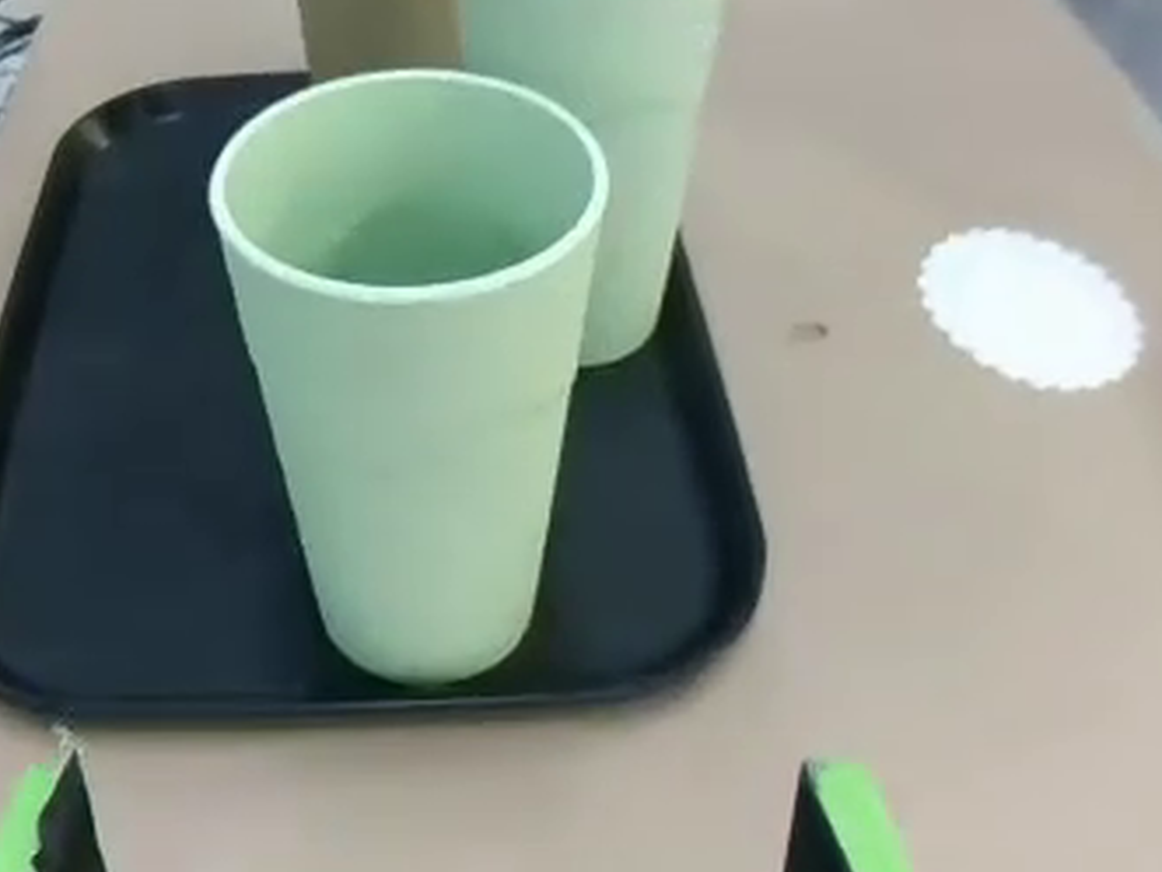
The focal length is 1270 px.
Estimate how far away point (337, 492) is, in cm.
30.0
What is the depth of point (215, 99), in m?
0.579
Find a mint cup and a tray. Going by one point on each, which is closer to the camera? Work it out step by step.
Mint cup: at (404, 215), depth ≈ 32.2 cm
Tray: at (117, 576), depth ≈ 39.6 cm
Depths: 32.2 < 39.6
Closer: mint cup
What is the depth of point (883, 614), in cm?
38.0
